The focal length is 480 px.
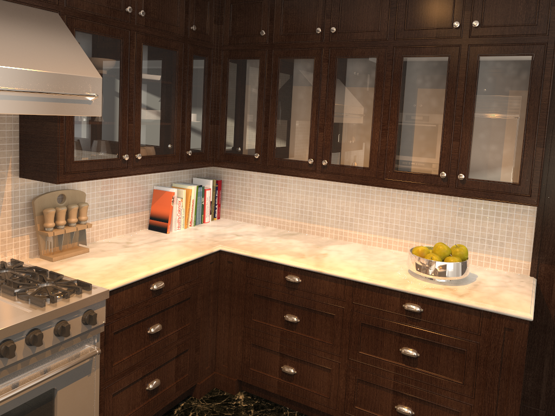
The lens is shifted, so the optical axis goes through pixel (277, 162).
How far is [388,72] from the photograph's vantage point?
266cm

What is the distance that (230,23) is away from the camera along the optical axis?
316 centimetres

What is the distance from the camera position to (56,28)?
208 centimetres

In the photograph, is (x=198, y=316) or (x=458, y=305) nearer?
(x=458, y=305)

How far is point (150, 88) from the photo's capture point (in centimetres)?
273

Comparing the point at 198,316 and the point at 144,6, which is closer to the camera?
the point at 144,6

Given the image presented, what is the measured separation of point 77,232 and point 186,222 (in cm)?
78

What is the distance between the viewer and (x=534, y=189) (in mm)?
2340

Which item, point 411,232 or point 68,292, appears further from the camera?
point 411,232

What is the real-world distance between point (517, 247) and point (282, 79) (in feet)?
5.49

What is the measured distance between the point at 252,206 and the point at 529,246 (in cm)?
181

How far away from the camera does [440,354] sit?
2.32 metres

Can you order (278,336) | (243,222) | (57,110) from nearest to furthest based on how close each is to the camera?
(57,110), (278,336), (243,222)

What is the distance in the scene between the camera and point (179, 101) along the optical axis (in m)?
2.94

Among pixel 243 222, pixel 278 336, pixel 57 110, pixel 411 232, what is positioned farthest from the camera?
pixel 243 222

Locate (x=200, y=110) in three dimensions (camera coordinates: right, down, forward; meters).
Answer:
(-0.50, -0.34, 3.14)

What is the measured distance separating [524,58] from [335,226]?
1.51m

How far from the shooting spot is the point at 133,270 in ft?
7.83

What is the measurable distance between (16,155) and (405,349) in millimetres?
2166

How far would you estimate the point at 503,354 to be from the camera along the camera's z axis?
2.17 m

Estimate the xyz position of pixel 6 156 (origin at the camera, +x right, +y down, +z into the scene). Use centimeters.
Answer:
(-132, -3, 234)

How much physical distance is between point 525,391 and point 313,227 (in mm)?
1544

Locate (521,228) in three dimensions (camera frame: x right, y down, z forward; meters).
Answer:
(1.35, 0.37, 2.65)
